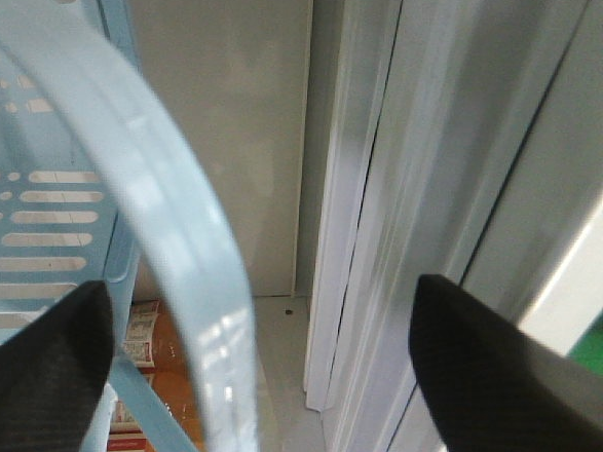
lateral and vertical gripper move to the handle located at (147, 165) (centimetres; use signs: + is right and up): [-1.8, 4.7]
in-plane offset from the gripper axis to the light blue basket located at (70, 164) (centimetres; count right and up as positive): [-12.1, -3.7]
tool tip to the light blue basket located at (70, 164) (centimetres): 25.0
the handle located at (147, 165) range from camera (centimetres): 7.7
